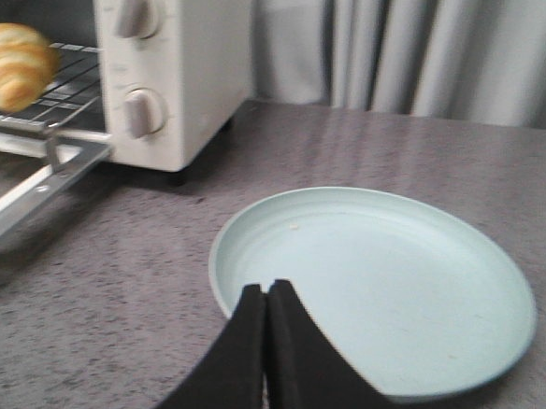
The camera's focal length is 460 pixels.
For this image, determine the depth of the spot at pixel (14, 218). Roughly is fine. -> 12 inches
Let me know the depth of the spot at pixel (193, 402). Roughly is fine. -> 3 inches
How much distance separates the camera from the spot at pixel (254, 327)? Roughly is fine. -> 4 inches
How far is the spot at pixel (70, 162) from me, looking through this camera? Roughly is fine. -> 15 inches
